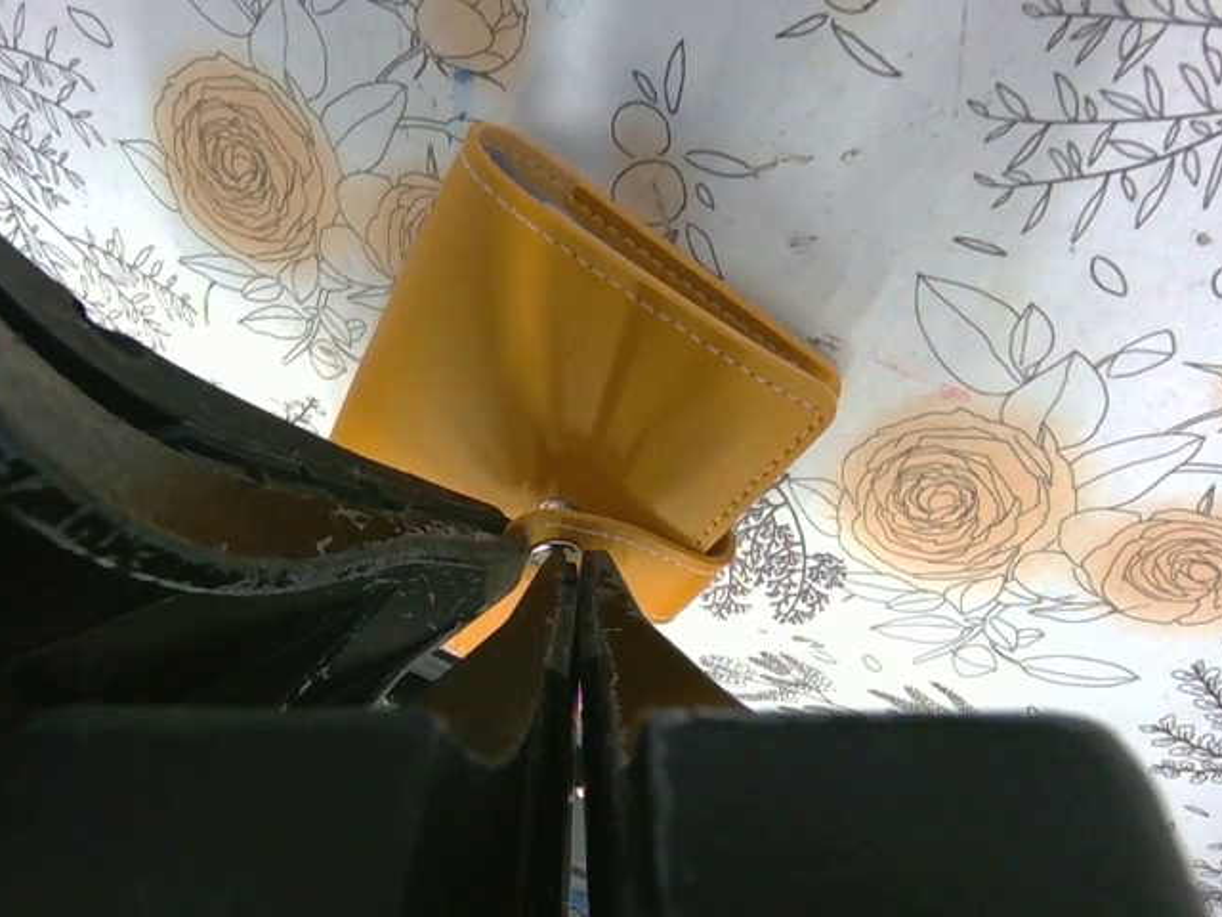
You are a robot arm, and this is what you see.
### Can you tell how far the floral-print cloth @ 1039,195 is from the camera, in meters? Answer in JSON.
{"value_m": 0.119}

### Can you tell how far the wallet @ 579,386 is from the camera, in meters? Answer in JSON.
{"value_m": 0.137}

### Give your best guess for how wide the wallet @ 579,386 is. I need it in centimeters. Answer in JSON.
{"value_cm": 7.2}

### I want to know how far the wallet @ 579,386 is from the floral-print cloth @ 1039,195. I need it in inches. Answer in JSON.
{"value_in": 2.9}

